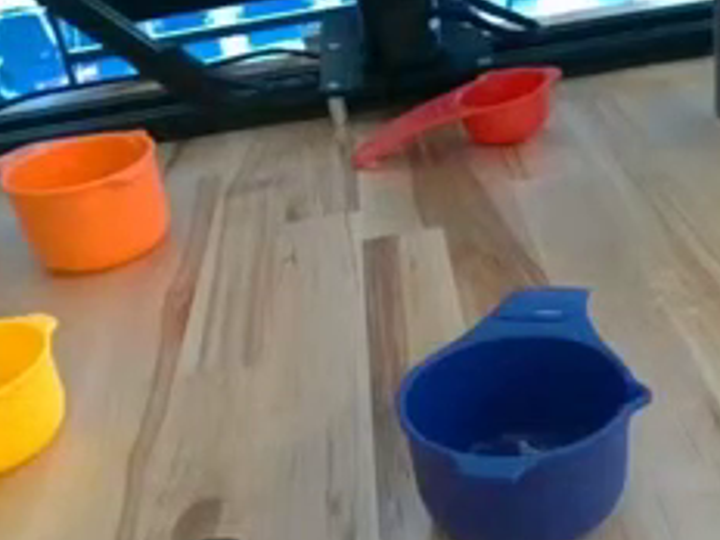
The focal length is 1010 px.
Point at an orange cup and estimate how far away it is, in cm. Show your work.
Location: (85, 190)
Endpoints: (19, 218), (164, 184)
Span in the image = sqrt((164 - 19)^2 + (218 - 184)^2) = 149 px
True span ≈ 8.0 cm
Distance from the camera = focal length * true span / span in the image = 1010 * 8.0 / 149 = 54.2 cm
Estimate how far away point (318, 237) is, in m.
0.559
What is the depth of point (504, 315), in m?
0.371
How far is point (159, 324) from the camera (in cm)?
50.0
